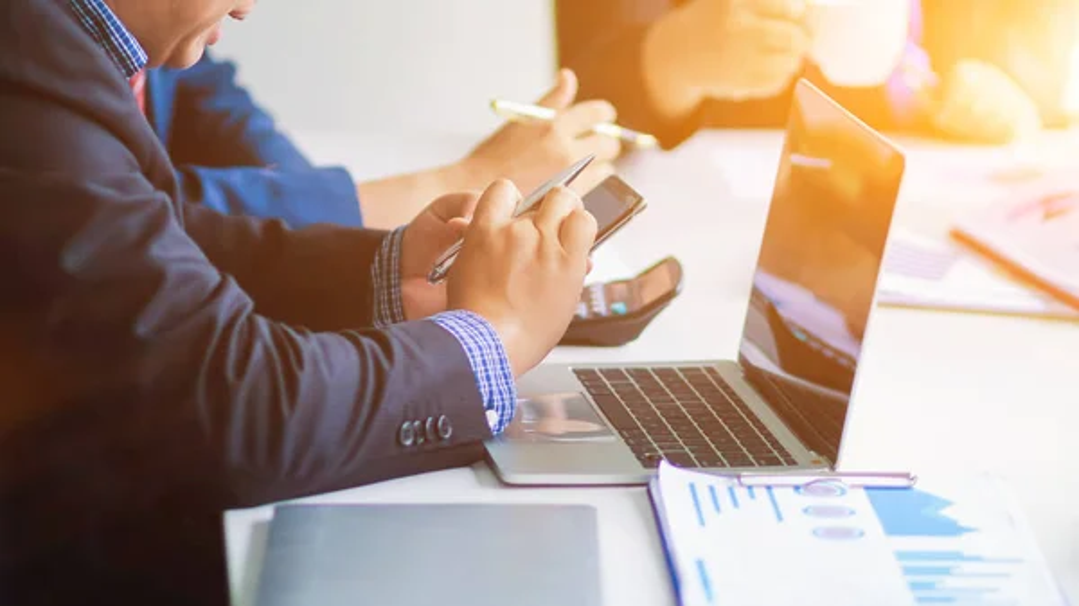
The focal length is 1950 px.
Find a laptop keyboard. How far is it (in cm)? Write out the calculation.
Pixel: (682, 418)
Opposite edges: (574, 373), (793, 459)
Size in the image = √((793 − 574)² + (459 − 373)²) = 235 px
Real size ≈ 16.0 cm
Depth = focal length × real size ÷ size in the image = 1950 × 16.0 ÷ 235 = 132.8 cm
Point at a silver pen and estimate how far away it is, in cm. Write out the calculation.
Pixel: (518, 211)
Opposite edges: (428, 276), (594, 155)
Size in the image = √((594 − 428)² + (276 − 155)²) = 205 px
Real size ≈ 14.4 cm
Depth = focal length × real size ÷ size in the image = 1950 × 14.4 ÷ 205 = 137.0 cm
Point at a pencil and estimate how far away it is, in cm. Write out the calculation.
Pixel: (549, 115)
Opposite edges: (491, 105), (659, 142)
Size in the image = √((659 − 491)² + (142 − 105)²) = 172 px
Real size ≈ 16.4 cm
Depth = focal length × real size ÷ size in the image = 1950 × 16.4 ÷ 172 = 185.9 cm
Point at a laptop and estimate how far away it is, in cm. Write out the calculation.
Pixel: (774, 337)
Opposite edges: (526, 484), (903, 171)
Size in the image = √((903 − 526)² + (484 − 171)²) = 490 px
Real size ≈ 32.9 cm
Depth = focal length × real size ÷ size in the image = 1950 × 32.9 ÷ 490 = 130.9 cm
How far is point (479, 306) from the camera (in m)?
1.29
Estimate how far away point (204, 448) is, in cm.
117.2
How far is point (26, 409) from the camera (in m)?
1.17
